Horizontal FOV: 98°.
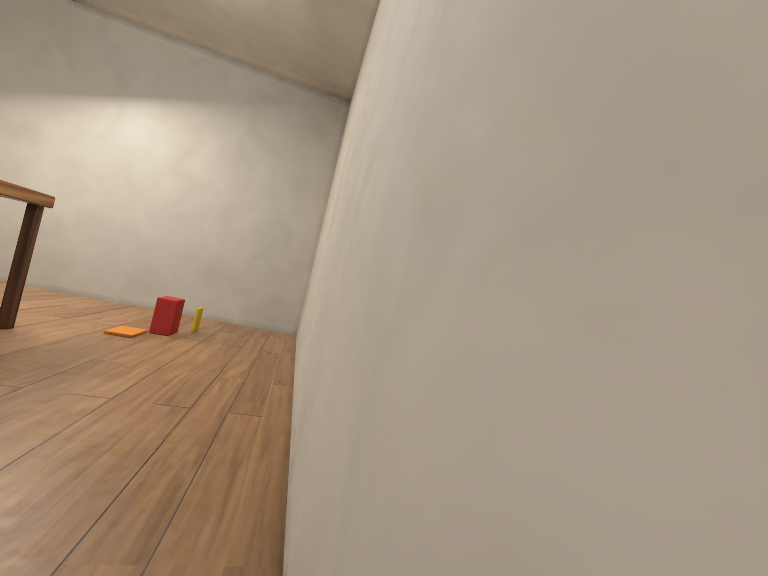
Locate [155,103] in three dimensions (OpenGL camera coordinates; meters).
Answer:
(-2.190, 1.768, -3.188)

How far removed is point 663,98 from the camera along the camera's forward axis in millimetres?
112

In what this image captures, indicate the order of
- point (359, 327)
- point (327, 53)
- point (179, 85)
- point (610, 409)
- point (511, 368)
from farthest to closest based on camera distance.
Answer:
point (179, 85) > point (327, 53) > point (359, 327) > point (511, 368) > point (610, 409)

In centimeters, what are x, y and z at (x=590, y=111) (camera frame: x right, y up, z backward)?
(8.8, 7.6, -14.3)

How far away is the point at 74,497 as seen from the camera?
0.768 meters

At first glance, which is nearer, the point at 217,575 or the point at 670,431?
the point at 670,431

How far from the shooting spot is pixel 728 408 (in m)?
0.078

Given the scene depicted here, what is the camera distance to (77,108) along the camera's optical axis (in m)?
3.038

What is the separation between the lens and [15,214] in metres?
2.950

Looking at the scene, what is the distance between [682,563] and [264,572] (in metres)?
0.861

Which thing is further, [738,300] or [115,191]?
[115,191]

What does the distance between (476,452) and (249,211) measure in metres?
3.661

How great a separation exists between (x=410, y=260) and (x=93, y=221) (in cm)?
392.3

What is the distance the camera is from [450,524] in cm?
17.3

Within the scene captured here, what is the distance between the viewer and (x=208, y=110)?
3302mm

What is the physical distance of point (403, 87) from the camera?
60.6 cm

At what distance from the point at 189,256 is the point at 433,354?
11.991 ft

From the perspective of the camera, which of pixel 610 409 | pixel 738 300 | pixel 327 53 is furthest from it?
pixel 327 53

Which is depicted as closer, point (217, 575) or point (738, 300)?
point (738, 300)

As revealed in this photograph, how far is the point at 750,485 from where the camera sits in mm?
72

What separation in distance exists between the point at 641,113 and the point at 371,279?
0.399 m

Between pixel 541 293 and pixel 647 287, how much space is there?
4.5 centimetres

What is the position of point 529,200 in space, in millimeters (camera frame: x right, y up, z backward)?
(74, 45, -170)
